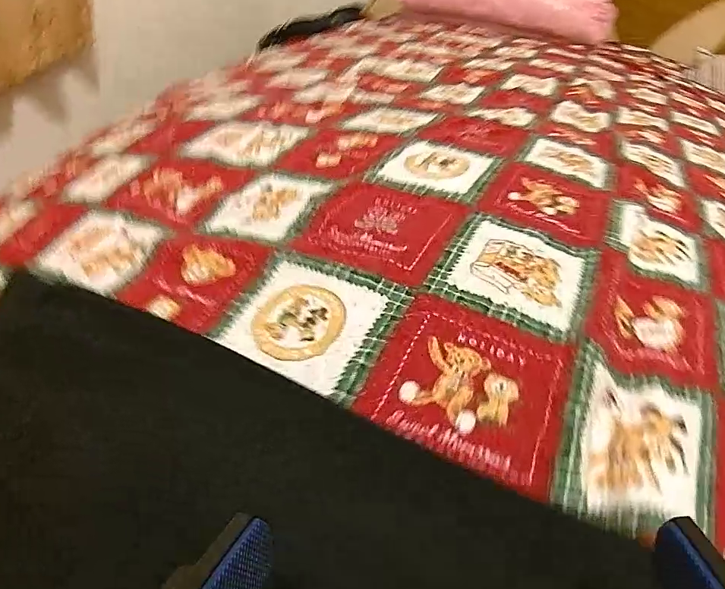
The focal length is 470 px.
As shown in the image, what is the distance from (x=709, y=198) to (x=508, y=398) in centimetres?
36.8

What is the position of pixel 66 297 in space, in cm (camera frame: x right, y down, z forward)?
(-20.8, -0.8, 27.9)

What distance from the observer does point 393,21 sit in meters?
1.22

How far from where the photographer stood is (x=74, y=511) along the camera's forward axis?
167mm

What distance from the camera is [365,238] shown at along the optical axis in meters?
0.30

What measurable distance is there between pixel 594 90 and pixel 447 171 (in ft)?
1.59

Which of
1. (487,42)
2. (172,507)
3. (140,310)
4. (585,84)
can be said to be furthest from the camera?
(487,42)

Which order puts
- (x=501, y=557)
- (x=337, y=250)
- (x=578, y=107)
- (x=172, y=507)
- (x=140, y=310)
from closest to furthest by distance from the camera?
(x=501, y=557) < (x=172, y=507) < (x=140, y=310) < (x=337, y=250) < (x=578, y=107)

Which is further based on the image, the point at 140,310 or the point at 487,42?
the point at 487,42

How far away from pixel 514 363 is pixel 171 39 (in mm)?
1819

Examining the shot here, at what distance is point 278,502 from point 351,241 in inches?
6.94

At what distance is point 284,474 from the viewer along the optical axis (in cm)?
17.7

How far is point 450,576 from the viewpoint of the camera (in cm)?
13.9

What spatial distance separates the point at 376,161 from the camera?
1.270 ft

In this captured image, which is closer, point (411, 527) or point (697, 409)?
point (411, 527)

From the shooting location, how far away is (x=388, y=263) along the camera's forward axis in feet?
0.92

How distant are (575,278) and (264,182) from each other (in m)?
0.26

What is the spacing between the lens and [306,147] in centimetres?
43.3

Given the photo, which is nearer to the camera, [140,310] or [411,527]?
[411,527]

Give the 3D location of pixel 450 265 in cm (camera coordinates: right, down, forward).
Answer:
(5.2, -1.8, 27.8)

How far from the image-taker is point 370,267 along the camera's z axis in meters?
0.28

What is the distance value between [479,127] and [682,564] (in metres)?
0.46

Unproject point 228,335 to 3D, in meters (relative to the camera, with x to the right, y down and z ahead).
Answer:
(-0.074, 0.020, 0.251)
